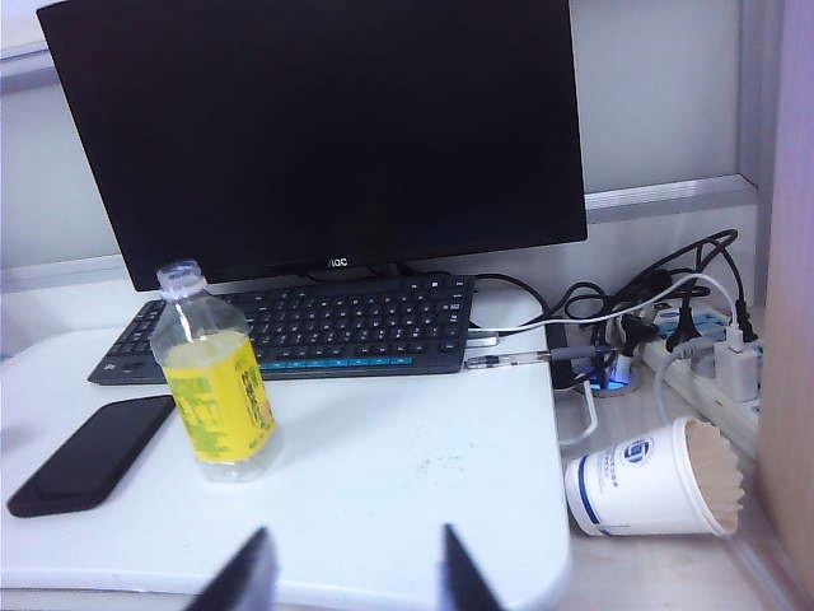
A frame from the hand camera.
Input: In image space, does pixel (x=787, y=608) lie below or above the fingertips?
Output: Below.
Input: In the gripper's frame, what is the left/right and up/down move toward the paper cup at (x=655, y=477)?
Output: Right by 16 centimeters / down by 20 centimeters.
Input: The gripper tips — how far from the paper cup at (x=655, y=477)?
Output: 32 centimeters.
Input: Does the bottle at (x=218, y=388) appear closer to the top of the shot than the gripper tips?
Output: Yes.
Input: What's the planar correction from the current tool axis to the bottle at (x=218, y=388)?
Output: Left by 14 centimeters / down by 19 centimeters.
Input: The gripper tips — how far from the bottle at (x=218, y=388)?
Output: 36 centimeters.
